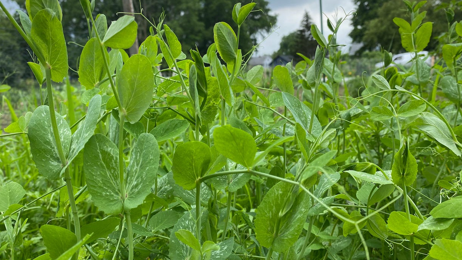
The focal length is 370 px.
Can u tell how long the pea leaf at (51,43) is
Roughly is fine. Estimated 7 cm.
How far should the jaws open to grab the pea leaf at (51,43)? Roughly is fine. I'd estimate 3 cm.
